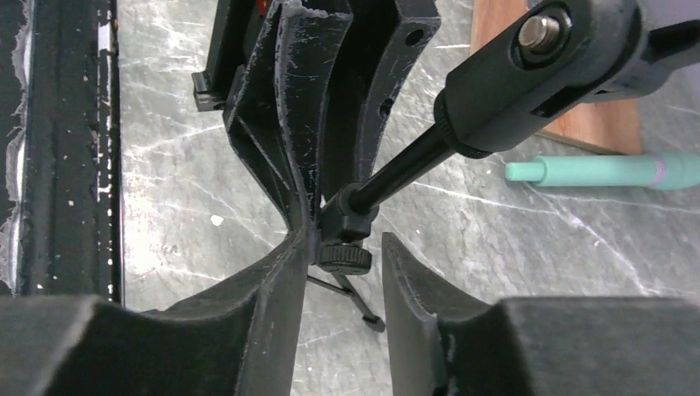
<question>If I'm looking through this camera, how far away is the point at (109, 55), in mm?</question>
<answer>about 334 millimeters</answer>
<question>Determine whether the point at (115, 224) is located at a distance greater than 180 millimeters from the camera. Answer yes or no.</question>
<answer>yes</answer>
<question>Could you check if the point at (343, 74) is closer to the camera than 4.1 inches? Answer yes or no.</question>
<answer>no</answer>
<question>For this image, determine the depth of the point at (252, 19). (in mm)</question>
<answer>about 135 millimeters</answer>
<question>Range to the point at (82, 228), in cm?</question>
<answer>about 28.2 centimeters</answer>
